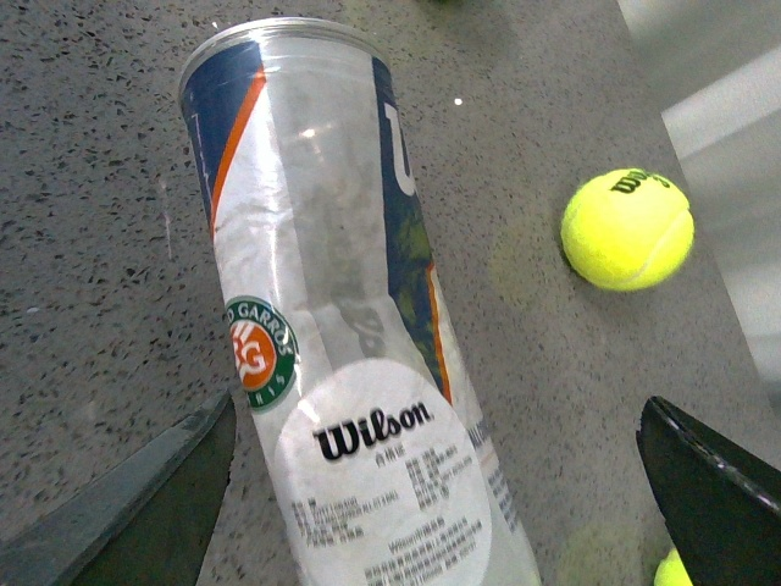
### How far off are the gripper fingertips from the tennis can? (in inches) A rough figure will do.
Right now, the tennis can is 1 in from the gripper tips.

